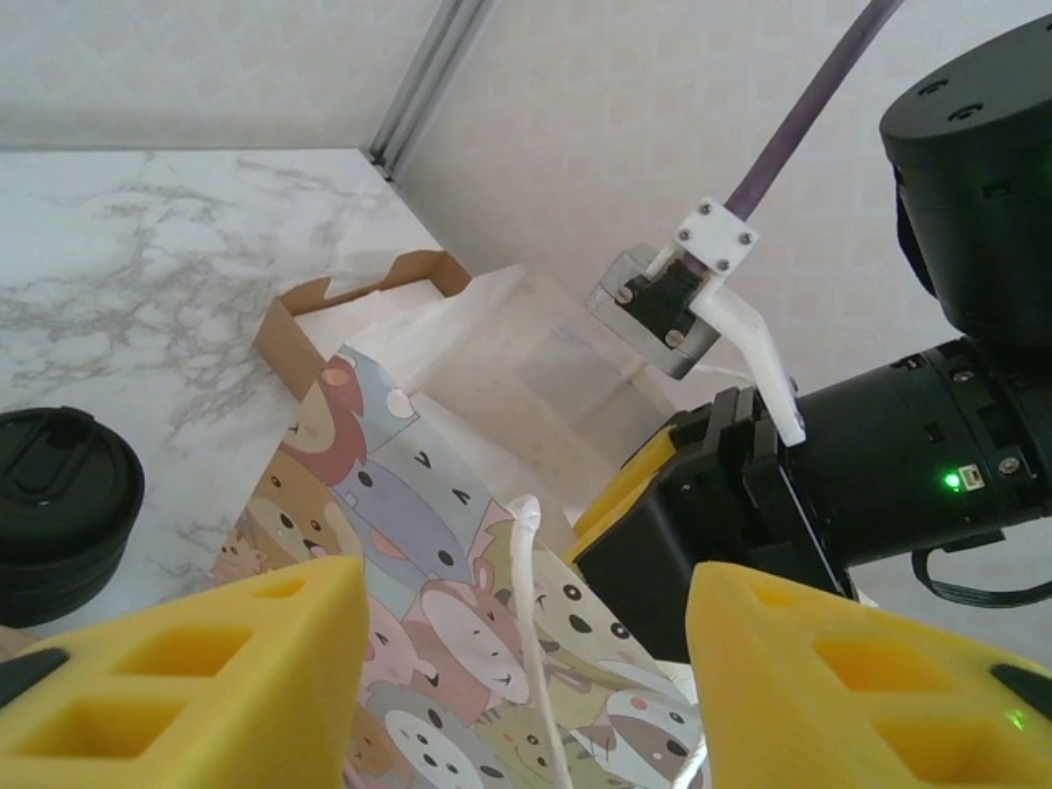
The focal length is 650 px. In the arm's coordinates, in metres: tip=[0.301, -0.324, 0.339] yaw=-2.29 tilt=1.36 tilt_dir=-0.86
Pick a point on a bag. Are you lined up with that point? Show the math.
Bag: pixel (387, 495)
Going straight down, the gripper lands: below the image
Offset right in the image ≈ 0.004 m
Offset up in the image ≈ 0.076 m
Image right, in the arm's axes = (cos(yaw), sin(yaw)) = (cos(-2.29), sin(-2.29)) = (-0.659, -0.752)
Image up, in the arm's axes = (-sin(yaw), cos(yaw)) = (0.752, -0.659)
Move = offset right × image right + offset up × image up = 0.004 × (-0.659, -0.752) + 0.076 × (0.752, -0.659) = (0.055, -0.053) m
New position = tip + move = (0.301, -0.324) + (0.055, -0.053) = (0.356, -0.377) m
Length of the move = √(0.055² + (-0.053)²) = 0.076 m
Lined up (within 0.02 m)? 0.076 ≥ 0.02, so no
